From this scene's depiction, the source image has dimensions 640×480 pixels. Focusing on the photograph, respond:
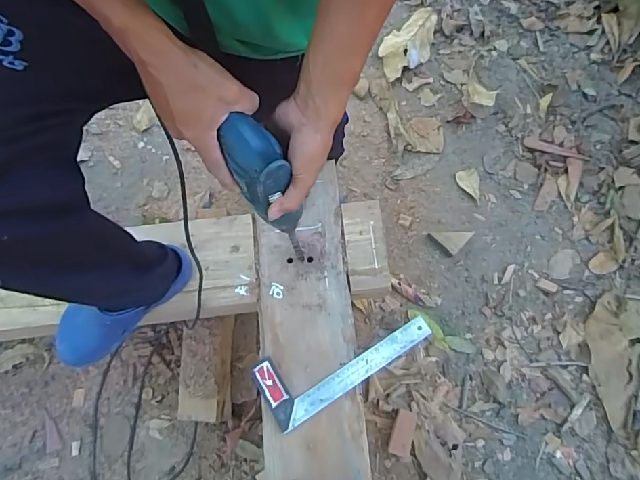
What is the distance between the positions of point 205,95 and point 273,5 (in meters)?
0.115

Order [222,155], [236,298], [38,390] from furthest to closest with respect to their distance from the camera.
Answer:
[38,390], [236,298], [222,155]

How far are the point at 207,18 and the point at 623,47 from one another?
1421 millimetres

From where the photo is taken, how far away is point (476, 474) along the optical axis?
40.27 inches

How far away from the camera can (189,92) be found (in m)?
0.399

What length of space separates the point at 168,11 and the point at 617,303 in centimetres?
119.2

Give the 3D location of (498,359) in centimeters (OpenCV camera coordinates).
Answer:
(44.6, 29.8, 109.0)

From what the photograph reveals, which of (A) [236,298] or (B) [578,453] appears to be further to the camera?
(B) [578,453]

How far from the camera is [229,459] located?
3.458 feet

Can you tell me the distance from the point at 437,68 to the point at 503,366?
2.919ft

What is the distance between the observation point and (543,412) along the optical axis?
104.3cm

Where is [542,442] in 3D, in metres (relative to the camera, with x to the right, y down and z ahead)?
(0.523, 0.474, 1.028)

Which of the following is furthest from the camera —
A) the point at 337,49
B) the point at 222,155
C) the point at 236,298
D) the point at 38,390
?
the point at 38,390

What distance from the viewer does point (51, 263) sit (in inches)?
21.15

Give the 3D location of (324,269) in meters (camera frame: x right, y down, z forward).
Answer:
(0.009, 0.054, 0.811)

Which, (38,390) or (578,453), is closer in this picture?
(578,453)

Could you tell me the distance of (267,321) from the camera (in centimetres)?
79.1

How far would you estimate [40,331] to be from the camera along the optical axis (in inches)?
45.90

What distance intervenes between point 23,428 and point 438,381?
3.306 feet

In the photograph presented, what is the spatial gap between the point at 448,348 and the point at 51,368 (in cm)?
99.6

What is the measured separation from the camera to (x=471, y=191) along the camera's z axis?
1.222 m

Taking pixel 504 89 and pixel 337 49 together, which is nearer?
pixel 337 49

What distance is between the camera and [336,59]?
40.3cm
